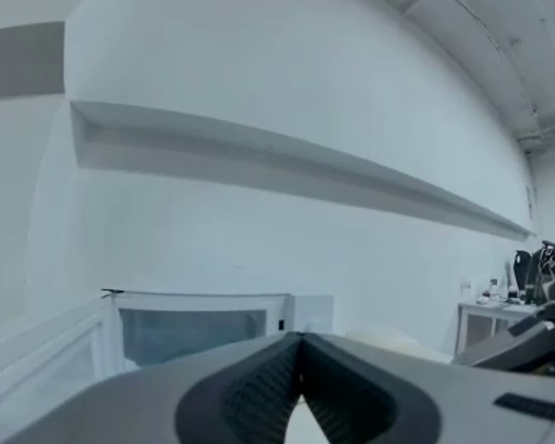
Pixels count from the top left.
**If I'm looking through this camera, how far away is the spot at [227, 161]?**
78 cm

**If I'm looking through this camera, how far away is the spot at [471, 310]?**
111 cm

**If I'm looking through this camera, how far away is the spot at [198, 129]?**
68 cm

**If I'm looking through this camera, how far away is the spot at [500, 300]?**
107 cm

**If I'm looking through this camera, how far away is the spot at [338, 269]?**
88 cm

